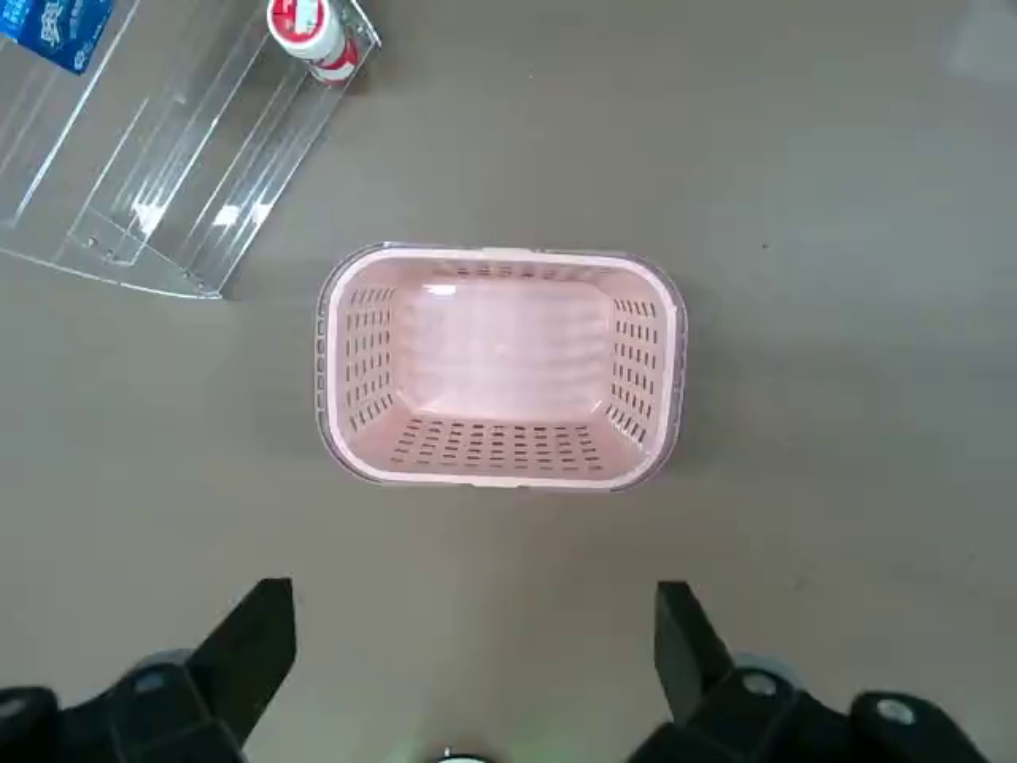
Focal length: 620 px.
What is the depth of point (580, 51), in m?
0.624
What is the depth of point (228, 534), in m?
0.710
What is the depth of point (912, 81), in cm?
63.2
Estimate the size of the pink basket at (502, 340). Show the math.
Actual size ≈ 30.2 cm
Edges: (316, 360), (686, 374)
Size in the image = √((686 - 316)² + (374 - 360)²) = 370 px
